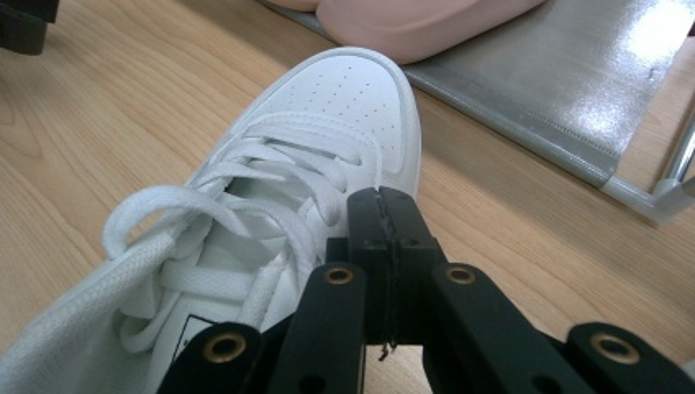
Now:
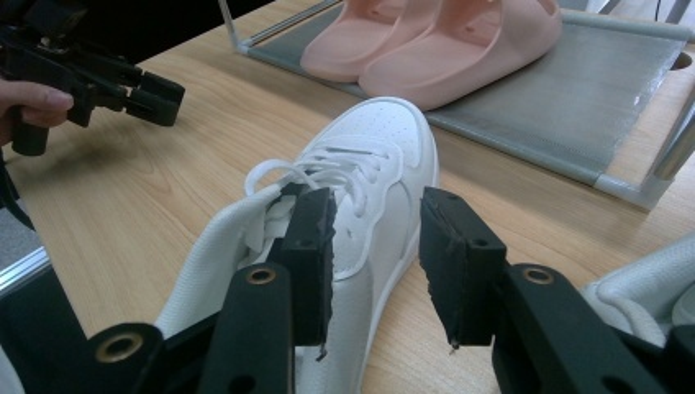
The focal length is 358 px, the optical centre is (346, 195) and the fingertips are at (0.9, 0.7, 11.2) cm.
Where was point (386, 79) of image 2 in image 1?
[354, 14]
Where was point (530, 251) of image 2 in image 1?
[523, 275]
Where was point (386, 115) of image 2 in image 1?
[356, 80]
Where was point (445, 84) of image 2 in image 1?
[430, 30]
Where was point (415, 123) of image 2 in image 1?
[398, 97]
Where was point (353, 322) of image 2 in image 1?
out of view
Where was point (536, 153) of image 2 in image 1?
[536, 138]
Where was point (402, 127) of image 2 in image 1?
[379, 102]
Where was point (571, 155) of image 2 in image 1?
[577, 144]
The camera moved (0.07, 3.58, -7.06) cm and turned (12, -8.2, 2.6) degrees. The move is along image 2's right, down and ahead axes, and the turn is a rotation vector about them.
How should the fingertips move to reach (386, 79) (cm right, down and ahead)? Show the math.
In image 1: (354, 14)
Lens distortion: small
Corrected for the turn = (354, 14) rotated by (-12, 8.2, -2.6) degrees = (397, 98)
Shift in y = 98 - 79 = 19 px
Pixels from centre = 98 - 195 = -97 px
Depth = (focal length · move down - pixels from centre · move ahead) / shift = (358 · 3.58 - (-97) · (-7.06)) / 19 = (1281.64 - 684.82) / 19 = 596.82 / 19 = 31.4 cm
Right of the camera = (x - centre x) · depth / focal length = (386 - 346) · 31.4 / 358 = 3.5 cm
Down from the camera = (y - centre y) · depth / focal length = (79 - 195) · 31.4 / 358 = -10.2 cm
Offset = (right, down, depth) - fingertips = (3.5, -10.2, 31.4) - (0.9, 0.7, 11.2) = (2.6, -10.9, 20.2) cm
Between the fingers? no
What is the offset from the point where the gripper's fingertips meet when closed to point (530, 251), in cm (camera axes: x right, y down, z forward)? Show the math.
In image 1: (523, 275)
Lens distortion: small
Corrected for the turn = (523, 275) rotated by (-12, 8.2, -2.6) degrees = (615, 360)
Shift in y = 360 - 251 = 109 px
Pixels from centre = 360 - 195 = 165 px
Depth = (focal length · move down - pixels from centre · move ahead) / shift = (358 · 3.58 - 165 · (-7.06)) / 109 = (1281.64 - (-1164.9)) / 109 = 2446.54 / 109 = 22.4 cm
Right of the camera = (x - centre x) · depth / focal length = (530 - 346) · 22.4 / 358 = 11.5 cm
Down from the camera = (y - centre y) · depth / focal length = (251 - 195) · 22.4 / 358 = 3.5 cm
Offset = (right, down, depth) - fingertips = (11.5, 3.5, 22.4) - (0.9, 0.7, 11.2) = (10.6, 2.8, 11.2) cm
Between the fingers? no
